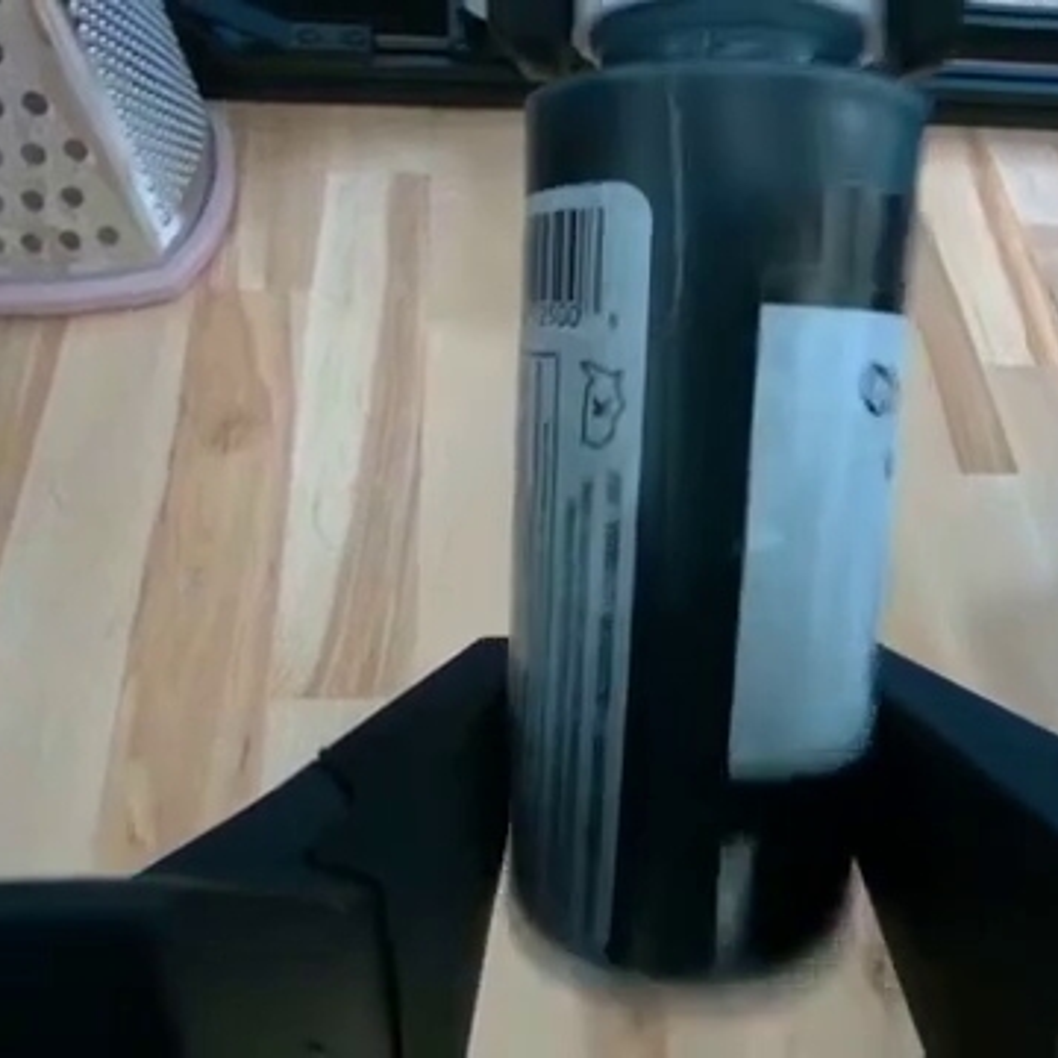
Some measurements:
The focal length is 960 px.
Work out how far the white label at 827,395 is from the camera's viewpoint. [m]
~0.076 m
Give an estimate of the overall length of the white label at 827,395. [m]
~0.038 m
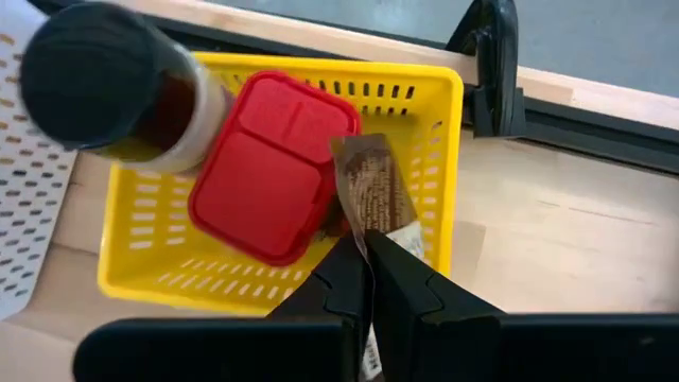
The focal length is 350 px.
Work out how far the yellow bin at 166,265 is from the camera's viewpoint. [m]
~0.179 m
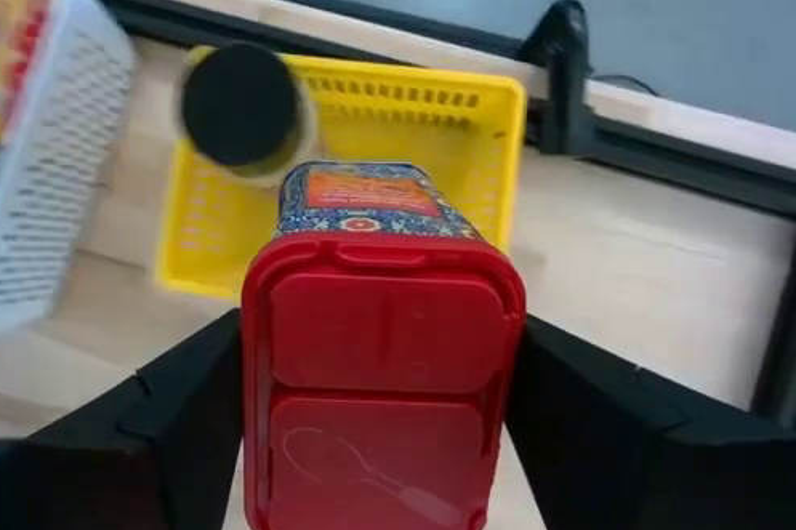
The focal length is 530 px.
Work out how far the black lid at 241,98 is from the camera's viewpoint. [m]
~0.177 m
